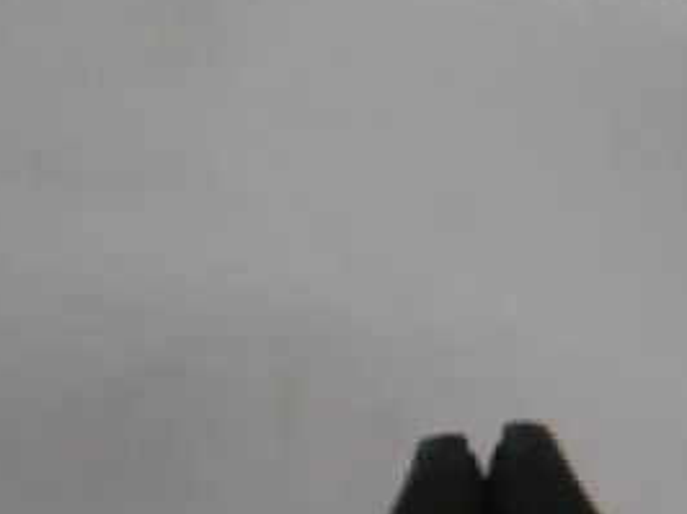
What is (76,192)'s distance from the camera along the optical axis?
19.2cm

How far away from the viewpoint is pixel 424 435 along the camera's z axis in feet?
0.616

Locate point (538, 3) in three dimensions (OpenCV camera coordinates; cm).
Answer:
(3.1, -4.1, 20.0)

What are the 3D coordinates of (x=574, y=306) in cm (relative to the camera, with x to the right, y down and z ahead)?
(3.5, 0.8, 19.1)

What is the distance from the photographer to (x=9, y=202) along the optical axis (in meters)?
0.192

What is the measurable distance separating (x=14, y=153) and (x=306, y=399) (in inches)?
2.22

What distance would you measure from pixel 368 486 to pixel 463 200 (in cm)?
4.5

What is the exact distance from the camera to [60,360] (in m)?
0.188

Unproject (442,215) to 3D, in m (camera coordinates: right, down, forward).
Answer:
(0.015, -0.006, 0.193)

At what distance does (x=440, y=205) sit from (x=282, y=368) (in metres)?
0.034

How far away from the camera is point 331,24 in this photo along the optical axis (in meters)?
0.198

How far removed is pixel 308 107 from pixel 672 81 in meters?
0.058

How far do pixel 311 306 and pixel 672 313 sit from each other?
55mm

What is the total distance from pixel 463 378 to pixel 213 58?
2.45 inches

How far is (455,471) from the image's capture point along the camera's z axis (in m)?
0.105

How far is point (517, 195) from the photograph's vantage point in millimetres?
194

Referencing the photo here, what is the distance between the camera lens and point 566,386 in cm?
18.9

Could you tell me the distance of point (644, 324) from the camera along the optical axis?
0.191 metres
